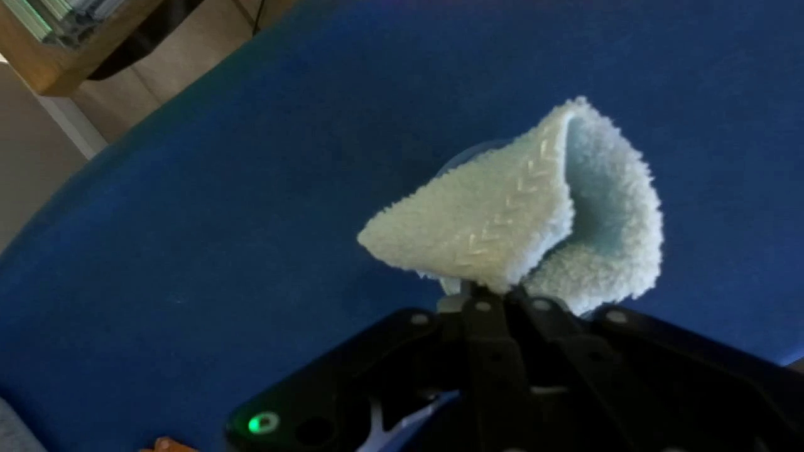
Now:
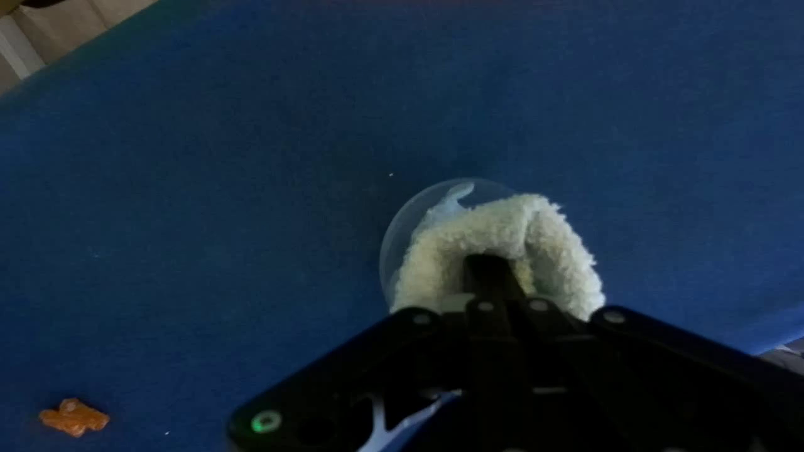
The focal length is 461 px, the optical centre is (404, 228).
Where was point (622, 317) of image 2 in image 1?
on the gripper
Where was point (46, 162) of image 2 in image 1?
[131, 221]
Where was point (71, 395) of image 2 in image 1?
[164, 434]
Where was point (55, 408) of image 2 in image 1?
[151, 446]
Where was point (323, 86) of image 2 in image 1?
[370, 124]
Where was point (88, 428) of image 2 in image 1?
out of view
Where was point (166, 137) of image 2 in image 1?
[234, 187]
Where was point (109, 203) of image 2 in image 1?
[188, 252]
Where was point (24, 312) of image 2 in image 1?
[119, 359]
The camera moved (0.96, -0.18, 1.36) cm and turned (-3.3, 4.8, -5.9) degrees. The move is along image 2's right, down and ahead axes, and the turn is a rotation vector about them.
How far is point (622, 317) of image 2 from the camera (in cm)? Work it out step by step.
Match in image 1: it moves with the camera, so can't triangulate
Depth ≈ 11.9 cm
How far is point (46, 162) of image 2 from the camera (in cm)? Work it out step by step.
Match in image 1: (131, 221)
Lens distortion: small
With the camera's turn undone = (131, 221) rotated by (3.3, -4.8, 5.9) degrees = (78, 161)
Parallax in x = 78 - 46 = 32 px
Pixels from centre = 78 - 404 = -326 px
Depth = (focal length * move right - pixels from centre * move ahead) / parallax = (461 * 0.96 - (-326) * 1.36) / 32 = (442.56 - (-443.36)) / 32 = 885.92 / 32 = 27.7 cm
